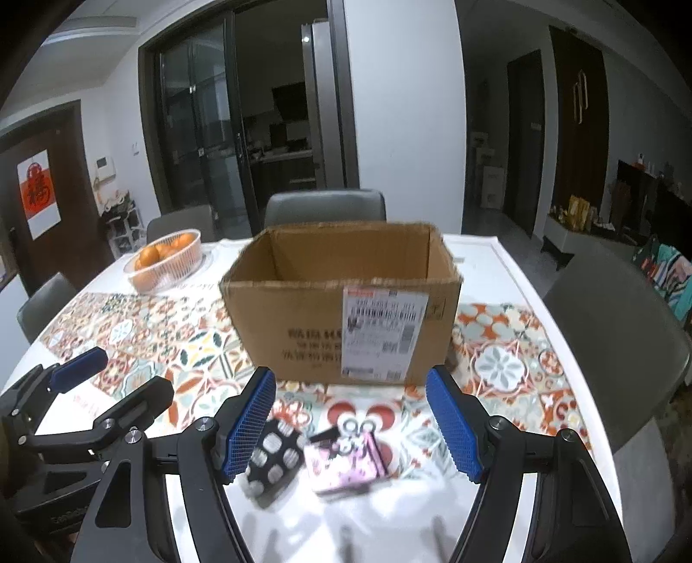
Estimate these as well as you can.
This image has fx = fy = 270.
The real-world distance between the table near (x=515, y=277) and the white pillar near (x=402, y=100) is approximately 1.12 m.
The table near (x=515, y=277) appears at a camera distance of 0.47 m.
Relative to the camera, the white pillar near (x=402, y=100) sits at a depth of 1.06 m.
